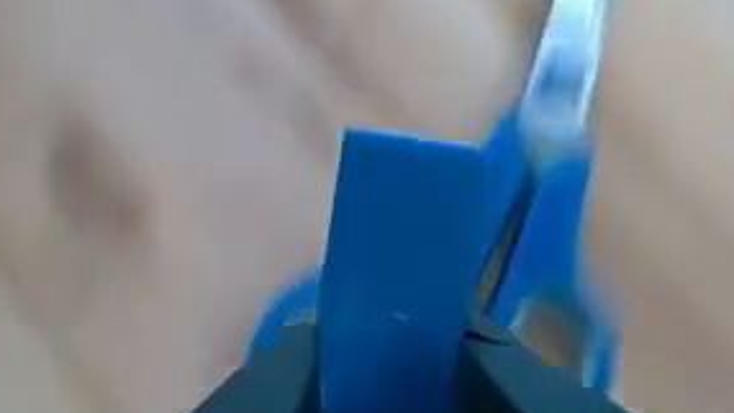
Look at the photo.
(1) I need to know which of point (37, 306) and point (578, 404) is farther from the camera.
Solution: Point (37, 306)
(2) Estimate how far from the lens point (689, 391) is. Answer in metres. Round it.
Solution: 0.19 m
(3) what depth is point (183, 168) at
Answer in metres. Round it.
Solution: 0.20 m
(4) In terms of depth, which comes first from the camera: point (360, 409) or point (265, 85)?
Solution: Point (360, 409)
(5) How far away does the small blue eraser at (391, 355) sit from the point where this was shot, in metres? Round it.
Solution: 0.10 m
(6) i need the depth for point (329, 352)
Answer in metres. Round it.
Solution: 0.10 m
